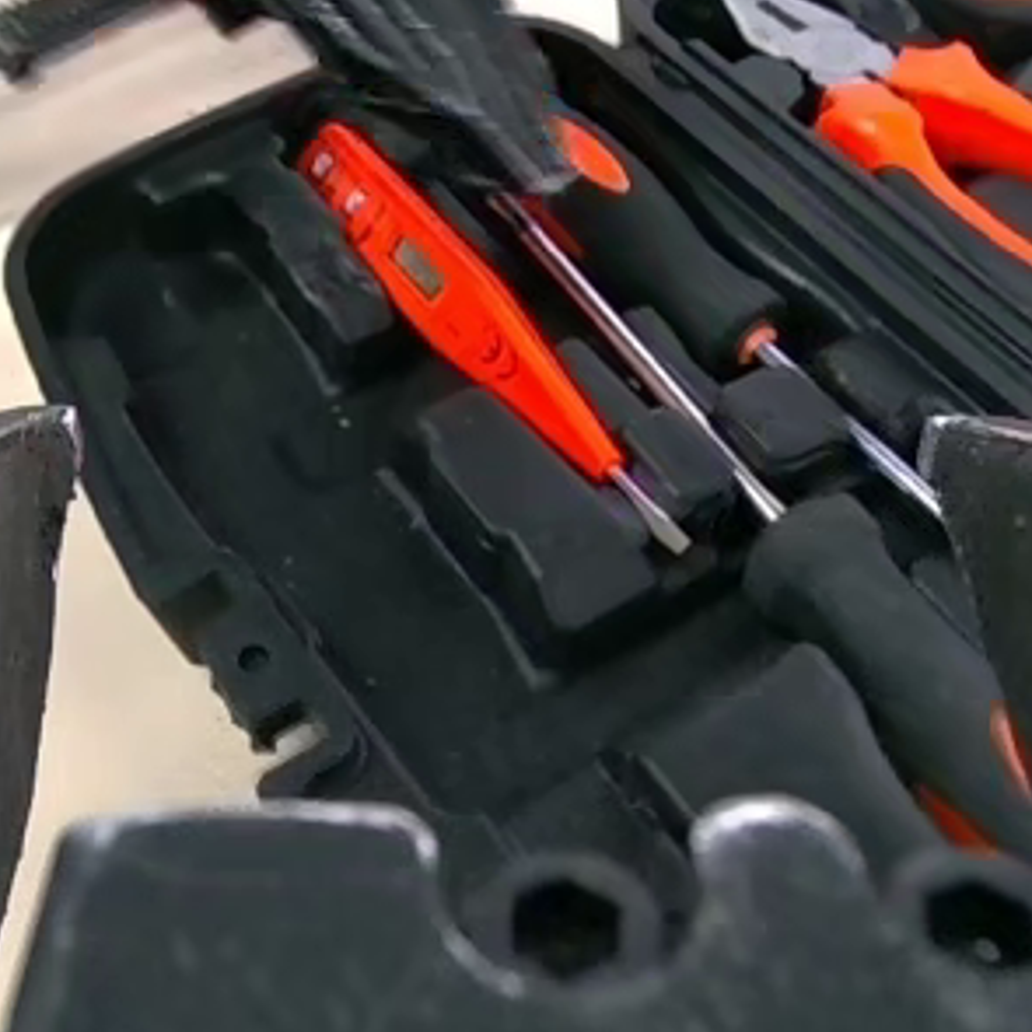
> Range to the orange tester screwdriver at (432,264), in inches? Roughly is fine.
Measured from the camera, the orange tester screwdriver at (432,264) is 10 inches away.
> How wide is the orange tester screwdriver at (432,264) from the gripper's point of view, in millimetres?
The orange tester screwdriver at (432,264) measures 16 millimetres across.
